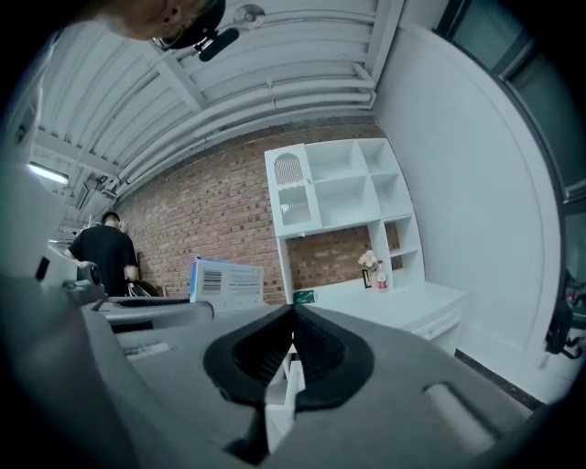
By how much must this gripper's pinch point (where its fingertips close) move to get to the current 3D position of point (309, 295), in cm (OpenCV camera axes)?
(11.6, 40.8, 85.3)

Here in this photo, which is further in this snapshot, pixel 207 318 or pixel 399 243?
pixel 399 243

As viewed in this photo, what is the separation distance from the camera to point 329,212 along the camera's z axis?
111.3 centimetres

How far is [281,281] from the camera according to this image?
1.16 meters

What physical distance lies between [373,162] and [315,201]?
800mm

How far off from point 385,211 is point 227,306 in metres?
1.29

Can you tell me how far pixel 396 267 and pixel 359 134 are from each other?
1.44m

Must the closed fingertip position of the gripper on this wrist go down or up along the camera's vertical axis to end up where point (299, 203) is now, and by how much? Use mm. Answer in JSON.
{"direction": "up", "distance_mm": 249}

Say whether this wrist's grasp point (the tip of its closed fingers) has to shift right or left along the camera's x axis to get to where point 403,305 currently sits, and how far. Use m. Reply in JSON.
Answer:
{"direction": "right", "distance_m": 0.604}

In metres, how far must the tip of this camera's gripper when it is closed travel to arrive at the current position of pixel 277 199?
0.85

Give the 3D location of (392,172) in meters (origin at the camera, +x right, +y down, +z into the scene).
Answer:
(0.749, -0.461, 0.871)

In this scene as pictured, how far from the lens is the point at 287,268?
1.05 m

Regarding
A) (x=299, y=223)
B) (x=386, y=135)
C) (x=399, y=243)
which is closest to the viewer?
(x=299, y=223)

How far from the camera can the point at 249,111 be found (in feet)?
3.50

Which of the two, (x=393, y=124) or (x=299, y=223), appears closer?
(x=299, y=223)

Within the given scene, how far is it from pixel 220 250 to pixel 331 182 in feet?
3.79

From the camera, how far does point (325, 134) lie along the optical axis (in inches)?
50.37

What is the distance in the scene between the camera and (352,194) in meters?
1.11

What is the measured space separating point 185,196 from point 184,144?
0.63m

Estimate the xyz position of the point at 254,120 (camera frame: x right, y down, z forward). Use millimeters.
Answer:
(-425, -1195, 1191)

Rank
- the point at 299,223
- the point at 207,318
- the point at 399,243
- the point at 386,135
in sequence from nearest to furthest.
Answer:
the point at 207,318 < the point at 299,223 < the point at 399,243 < the point at 386,135

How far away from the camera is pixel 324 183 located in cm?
94.0

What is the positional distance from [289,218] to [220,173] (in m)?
1.04

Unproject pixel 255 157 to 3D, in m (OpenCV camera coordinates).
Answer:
(-0.400, -0.795, 1.307)

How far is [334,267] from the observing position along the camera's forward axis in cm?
113.6

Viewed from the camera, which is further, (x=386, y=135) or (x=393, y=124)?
(x=386, y=135)

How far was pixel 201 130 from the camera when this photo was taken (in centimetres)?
110.7
